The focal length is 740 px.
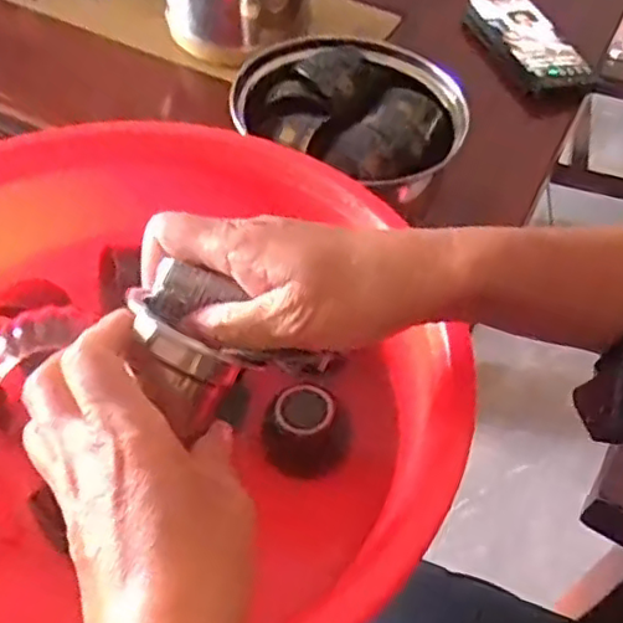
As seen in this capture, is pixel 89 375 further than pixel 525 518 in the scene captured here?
No

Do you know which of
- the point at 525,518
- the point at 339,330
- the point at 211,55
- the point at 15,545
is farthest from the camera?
the point at 525,518

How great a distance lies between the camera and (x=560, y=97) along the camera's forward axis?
28.27 inches

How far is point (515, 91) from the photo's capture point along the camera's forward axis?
0.719 meters

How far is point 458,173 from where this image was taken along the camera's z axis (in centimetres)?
77.1

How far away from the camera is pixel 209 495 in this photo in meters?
0.269

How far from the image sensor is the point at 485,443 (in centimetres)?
126.4

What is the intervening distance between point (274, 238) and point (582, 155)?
53.38 inches

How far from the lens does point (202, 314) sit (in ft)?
1.032

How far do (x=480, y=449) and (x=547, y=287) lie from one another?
0.992 m

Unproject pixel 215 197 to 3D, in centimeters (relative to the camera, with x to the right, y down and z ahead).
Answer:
(-5.9, -7.0, 47.0)

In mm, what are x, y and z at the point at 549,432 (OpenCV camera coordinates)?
(423, 216, 1273)

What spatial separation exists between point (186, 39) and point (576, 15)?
590 mm

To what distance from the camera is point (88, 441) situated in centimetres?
27.1

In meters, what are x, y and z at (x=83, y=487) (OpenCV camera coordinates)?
(-0.080, 0.063, 0.264)

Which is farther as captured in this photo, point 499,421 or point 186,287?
point 499,421

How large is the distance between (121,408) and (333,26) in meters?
0.589

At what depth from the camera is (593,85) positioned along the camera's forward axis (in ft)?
2.396

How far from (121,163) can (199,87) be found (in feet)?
0.980

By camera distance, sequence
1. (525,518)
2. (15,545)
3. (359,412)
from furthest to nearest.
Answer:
(525,518) → (359,412) → (15,545)

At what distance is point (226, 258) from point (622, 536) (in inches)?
14.94

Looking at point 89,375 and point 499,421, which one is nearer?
point 89,375

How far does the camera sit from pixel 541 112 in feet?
2.372
